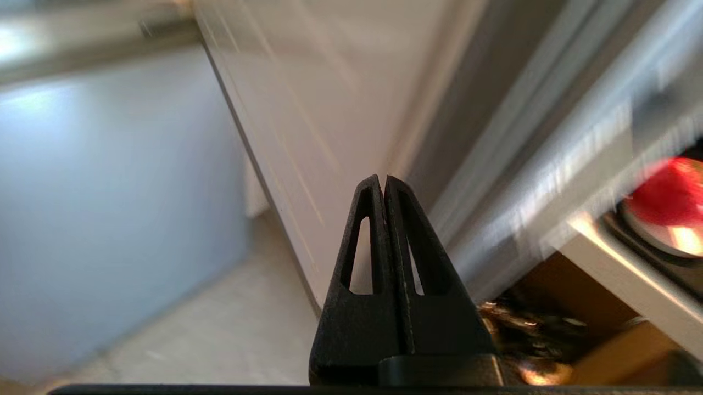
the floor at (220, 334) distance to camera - 1049 millimetres
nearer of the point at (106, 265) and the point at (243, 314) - the point at (106, 265)
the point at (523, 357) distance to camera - 1140 millimetres
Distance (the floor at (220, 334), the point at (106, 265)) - 428 millimetres
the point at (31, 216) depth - 554 millimetres
